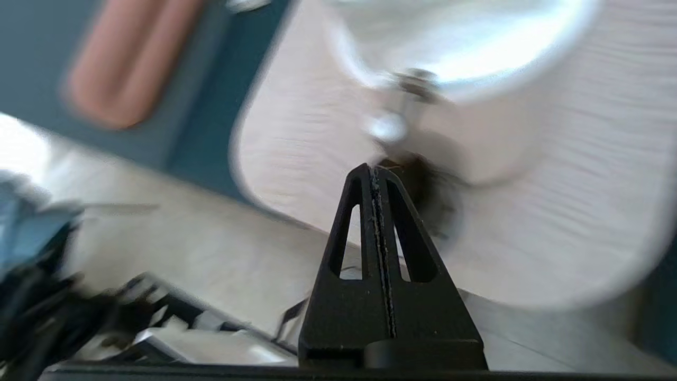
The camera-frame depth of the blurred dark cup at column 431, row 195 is 461 millimeters.
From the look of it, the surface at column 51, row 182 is 2369 millimeters from the camera.
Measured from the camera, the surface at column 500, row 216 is 436 millimeters away.
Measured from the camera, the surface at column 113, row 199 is 2001 millimeters away.
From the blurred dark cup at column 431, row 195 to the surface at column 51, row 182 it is 2881 millimeters.
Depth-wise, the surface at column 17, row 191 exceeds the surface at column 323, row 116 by 790 millimeters.
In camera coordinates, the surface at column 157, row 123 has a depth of 1127 millimeters.
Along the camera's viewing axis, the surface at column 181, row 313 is 656 millimeters out.
